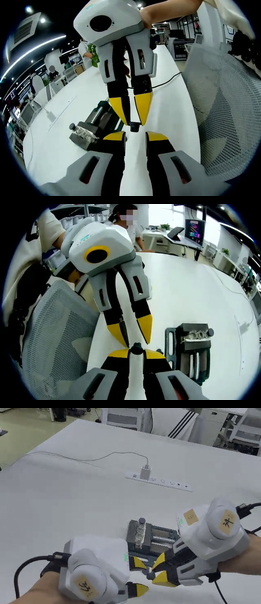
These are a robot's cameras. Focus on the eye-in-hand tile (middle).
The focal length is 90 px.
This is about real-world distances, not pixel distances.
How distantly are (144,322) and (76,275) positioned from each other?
1.729 metres

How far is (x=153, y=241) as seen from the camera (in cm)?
148.0

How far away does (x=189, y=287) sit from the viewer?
287 mm

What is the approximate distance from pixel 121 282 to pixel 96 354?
25.5 cm

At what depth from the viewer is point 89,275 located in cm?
11.2

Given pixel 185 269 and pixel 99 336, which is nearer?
pixel 99 336

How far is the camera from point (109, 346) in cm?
18.9

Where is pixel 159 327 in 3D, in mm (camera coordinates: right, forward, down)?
(63, 209, 51)

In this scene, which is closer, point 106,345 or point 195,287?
point 106,345

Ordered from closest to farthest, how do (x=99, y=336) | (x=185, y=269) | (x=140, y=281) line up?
1. (x=140, y=281)
2. (x=99, y=336)
3. (x=185, y=269)

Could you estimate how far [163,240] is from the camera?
2.711 metres

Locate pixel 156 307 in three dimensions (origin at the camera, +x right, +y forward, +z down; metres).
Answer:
(0.064, 0.245, -0.002)

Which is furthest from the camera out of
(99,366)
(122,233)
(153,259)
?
(153,259)

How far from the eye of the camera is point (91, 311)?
22.6 centimetres

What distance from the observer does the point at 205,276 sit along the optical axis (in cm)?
34.2

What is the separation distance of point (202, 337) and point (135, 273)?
0.181m

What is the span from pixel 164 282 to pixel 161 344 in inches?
8.75

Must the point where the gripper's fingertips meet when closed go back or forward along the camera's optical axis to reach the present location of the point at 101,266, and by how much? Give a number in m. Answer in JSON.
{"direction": "back", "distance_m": 0.028}

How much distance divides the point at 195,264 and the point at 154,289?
16.42 inches

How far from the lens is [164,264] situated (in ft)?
1.275

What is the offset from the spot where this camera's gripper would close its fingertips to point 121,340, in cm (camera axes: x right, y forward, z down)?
(-2.4, 0.1, -1.1)

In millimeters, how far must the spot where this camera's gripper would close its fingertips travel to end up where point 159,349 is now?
75

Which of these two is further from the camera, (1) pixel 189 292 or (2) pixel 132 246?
(1) pixel 189 292

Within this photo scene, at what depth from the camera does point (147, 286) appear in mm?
111

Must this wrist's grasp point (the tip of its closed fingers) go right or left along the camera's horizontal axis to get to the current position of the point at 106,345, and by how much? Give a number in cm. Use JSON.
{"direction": "left", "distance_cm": 7.4}

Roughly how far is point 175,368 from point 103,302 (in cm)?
19.9

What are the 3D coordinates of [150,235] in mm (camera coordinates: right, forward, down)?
(331, 1348, -1515)
